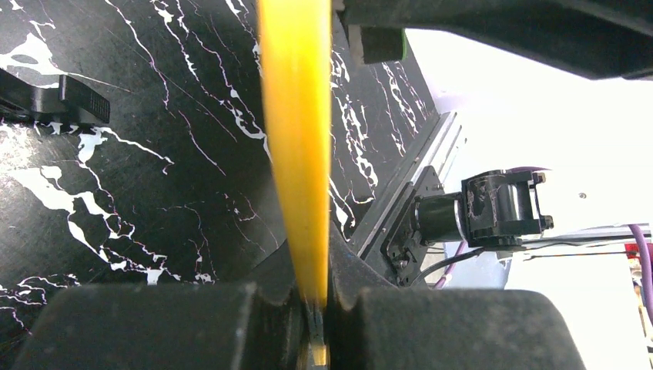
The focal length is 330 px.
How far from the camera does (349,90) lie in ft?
1.273

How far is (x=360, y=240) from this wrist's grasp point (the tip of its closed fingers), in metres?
0.216

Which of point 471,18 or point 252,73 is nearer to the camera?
point 471,18

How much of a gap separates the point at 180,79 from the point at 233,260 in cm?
13.3

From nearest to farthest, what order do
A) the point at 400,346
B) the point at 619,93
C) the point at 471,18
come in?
the point at 400,346
the point at 471,18
the point at 619,93

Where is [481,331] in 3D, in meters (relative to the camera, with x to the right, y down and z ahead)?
(0.015, 0.013, 0.031)

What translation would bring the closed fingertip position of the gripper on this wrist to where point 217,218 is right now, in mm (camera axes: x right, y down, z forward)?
(-70, 4, 86)

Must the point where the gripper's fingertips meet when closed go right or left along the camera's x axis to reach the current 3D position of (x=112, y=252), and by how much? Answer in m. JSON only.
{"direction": "left", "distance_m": 0.113}

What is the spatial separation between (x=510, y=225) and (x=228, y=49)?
0.315 metres

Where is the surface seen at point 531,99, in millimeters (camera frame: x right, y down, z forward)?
(364, -154, 568)

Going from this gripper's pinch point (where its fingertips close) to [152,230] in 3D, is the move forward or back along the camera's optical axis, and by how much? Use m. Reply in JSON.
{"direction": "forward", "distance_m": 0.052}

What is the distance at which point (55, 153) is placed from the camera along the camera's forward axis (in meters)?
0.172

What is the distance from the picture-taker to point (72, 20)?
0.188 meters

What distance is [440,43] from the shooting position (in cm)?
55.7

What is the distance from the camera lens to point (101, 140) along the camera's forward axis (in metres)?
0.188

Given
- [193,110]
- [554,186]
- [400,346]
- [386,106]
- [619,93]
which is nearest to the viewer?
[400,346]

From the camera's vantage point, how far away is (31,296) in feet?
0.510

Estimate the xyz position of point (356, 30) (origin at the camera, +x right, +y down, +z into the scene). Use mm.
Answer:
(10, -45, 94)

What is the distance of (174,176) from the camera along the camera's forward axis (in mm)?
217

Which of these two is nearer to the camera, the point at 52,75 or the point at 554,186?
the point at 52,75

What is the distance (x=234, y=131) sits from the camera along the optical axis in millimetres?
259

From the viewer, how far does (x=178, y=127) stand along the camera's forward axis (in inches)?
8.85

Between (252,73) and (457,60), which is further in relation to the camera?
(457,60)

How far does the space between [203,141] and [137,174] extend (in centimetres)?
5.2

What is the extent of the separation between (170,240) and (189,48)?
0.457 feet

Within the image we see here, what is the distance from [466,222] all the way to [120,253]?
345 millimetres

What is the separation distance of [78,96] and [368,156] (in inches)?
11.57
